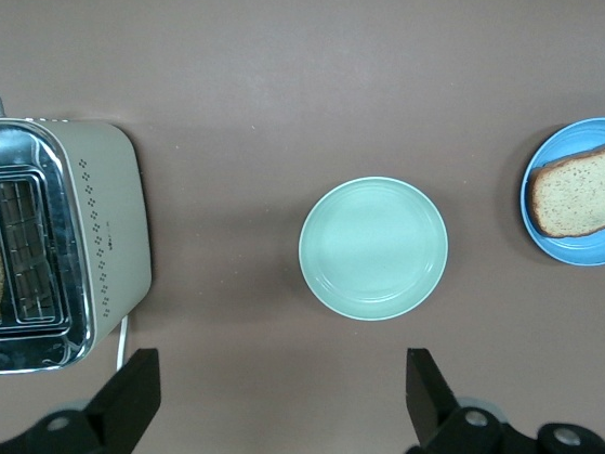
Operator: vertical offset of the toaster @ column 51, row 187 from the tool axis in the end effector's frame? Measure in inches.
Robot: Up 2.1 in.
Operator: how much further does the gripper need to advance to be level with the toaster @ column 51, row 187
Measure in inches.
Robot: About 8.9 in.
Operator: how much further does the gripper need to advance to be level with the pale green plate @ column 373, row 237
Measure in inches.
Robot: About 16.2 in.
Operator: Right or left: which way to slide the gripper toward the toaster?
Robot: Left.
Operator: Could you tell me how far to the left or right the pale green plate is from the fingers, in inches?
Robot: Right 3.8 in.
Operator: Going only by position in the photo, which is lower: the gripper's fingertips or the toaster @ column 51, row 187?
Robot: The gripper's fingertips.
